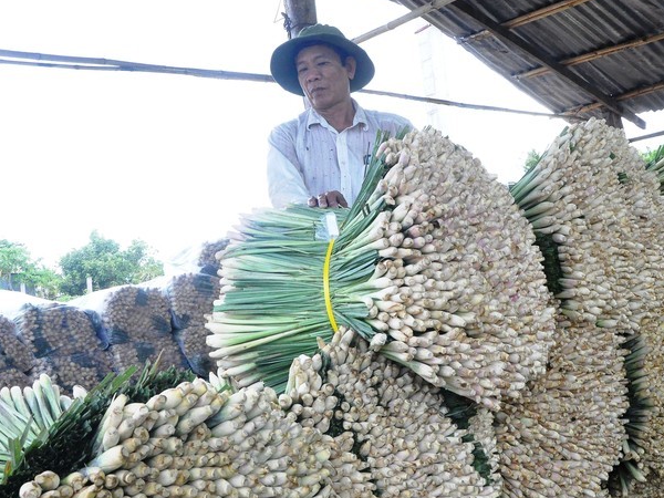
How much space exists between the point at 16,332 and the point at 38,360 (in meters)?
0.17

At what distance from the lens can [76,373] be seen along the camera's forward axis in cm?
339

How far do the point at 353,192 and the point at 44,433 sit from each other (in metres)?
1.84

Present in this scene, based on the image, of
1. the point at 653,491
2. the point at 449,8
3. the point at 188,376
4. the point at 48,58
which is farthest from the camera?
the point at 449,8

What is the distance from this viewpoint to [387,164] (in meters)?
1.59

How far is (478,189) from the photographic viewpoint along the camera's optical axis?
1689 mm

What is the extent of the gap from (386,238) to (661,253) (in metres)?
1.54

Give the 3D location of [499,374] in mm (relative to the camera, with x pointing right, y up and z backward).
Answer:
(384, -287, -1538)

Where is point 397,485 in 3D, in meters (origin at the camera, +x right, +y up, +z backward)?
(0.14, -0.49, -1.39)

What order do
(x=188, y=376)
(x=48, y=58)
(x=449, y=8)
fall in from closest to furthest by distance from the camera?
(x=188, y=376) < (x=48, y=58) < (x=449, y=8)

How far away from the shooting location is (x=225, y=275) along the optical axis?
177 cm

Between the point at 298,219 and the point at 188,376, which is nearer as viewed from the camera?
the point at 188,376

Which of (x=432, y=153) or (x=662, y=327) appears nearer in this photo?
(x=432, y=153)

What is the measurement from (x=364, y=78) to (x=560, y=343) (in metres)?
1.61

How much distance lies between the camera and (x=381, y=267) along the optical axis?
1.47m

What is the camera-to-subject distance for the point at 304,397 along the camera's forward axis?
1329mm

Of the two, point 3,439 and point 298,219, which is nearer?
point 3,439

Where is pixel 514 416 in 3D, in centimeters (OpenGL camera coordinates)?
(50, -46, -183)

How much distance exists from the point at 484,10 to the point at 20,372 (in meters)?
4.02

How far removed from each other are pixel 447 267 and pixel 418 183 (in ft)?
0.67

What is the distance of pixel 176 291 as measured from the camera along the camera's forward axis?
3.80 metres

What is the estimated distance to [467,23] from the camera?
5.17 m

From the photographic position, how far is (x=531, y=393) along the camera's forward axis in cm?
188
